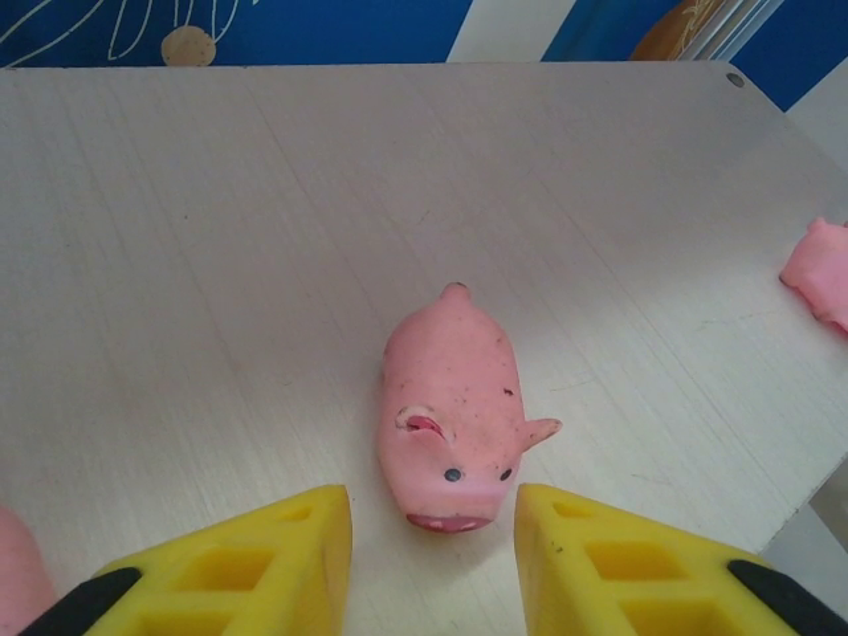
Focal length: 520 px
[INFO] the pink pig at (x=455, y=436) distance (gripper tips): 1.4 centimeters.
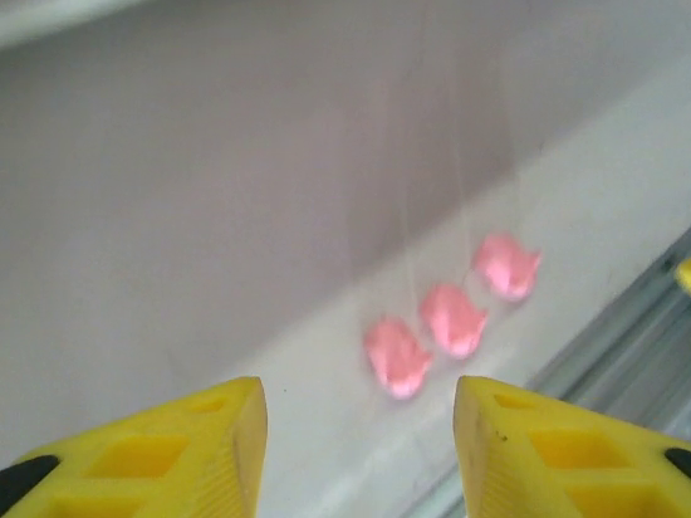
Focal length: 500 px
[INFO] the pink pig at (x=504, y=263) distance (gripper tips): 25.1 centimeters.
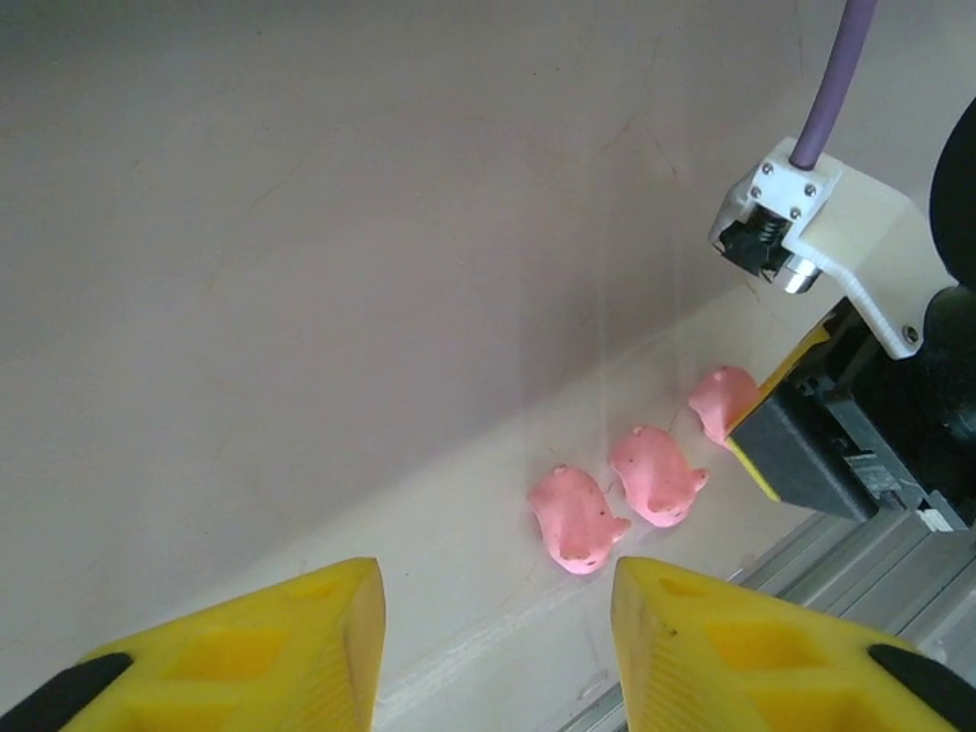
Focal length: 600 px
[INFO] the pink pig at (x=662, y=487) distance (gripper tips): 18.2 centimeters.
